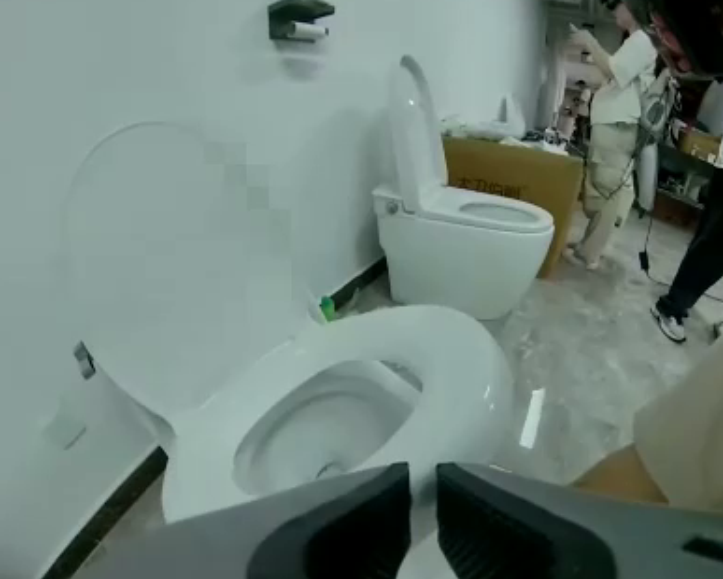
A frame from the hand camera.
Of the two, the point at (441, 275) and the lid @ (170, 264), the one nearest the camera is the lid @ (170, 264).
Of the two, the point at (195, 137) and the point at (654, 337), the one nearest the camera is the point at (195, 137).
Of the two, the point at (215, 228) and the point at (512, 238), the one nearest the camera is the point at (215, 228).
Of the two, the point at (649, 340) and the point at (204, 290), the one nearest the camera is the point at (204, 290).
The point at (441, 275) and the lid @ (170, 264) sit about 91.8 centimeters from each other.
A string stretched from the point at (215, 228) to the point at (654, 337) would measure 172.2 centimeters.
